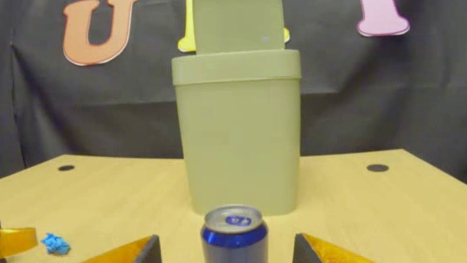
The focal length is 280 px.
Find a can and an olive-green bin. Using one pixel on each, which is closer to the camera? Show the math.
Can: pixel (234, 230), depth ≈ 20.8 cm
Olive-green bin: pixel (239, 103), depth ≈ 40.9 cm
Depths: 20.8 < 40.9
Closer: can
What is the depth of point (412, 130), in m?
0.72
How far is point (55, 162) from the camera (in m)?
0.81
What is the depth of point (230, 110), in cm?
41.2
